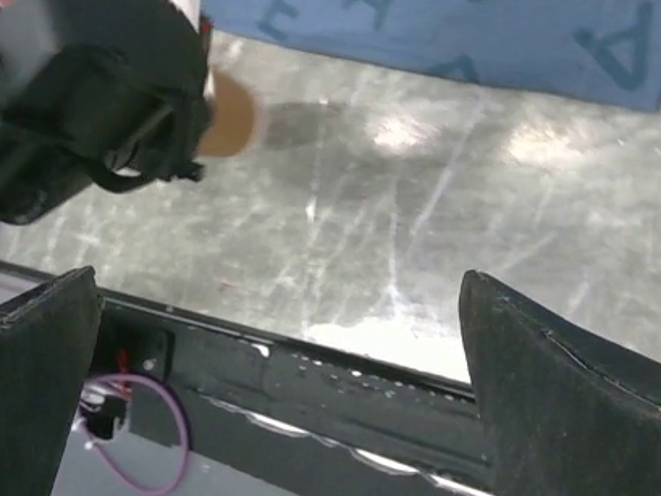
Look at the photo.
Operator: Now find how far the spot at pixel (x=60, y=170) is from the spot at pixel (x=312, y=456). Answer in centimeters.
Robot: It comes to 37.0 centimeters.
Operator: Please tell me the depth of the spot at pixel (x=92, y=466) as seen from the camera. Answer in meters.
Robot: That's 0.703 meters.
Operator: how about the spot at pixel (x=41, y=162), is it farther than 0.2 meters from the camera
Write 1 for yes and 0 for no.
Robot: 1
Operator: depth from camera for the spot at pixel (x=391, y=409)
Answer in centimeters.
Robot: Looks like 51.1 centimeters.
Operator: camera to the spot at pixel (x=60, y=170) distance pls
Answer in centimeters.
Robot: That's 25.5 centimeters.
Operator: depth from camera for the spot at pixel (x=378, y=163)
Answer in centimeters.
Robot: 52.1 centimeters.
